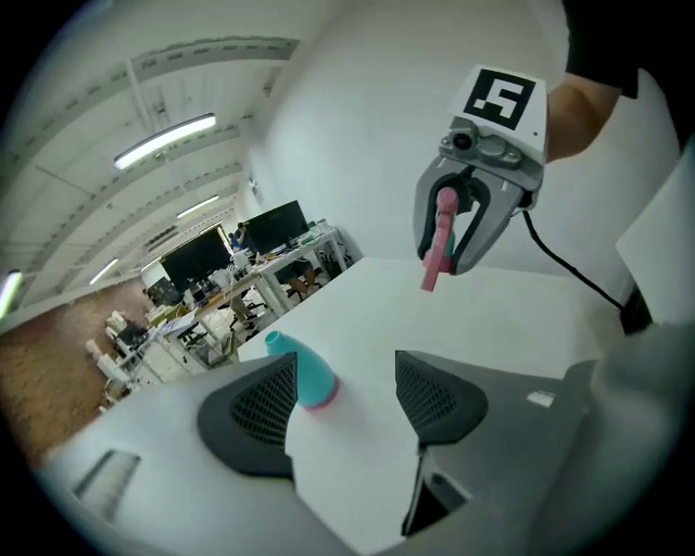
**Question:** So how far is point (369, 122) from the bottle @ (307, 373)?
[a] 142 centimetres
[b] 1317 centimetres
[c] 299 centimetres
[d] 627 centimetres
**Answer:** a

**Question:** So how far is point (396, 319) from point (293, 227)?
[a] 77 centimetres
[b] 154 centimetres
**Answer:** b

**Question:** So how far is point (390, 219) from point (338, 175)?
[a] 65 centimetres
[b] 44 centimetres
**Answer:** a

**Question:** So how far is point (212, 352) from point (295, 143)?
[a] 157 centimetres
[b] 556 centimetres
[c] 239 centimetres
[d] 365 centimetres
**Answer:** c

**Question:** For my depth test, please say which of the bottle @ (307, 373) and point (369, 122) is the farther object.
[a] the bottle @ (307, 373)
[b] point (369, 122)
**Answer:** b

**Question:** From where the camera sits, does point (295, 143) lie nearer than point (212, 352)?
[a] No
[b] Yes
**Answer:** a

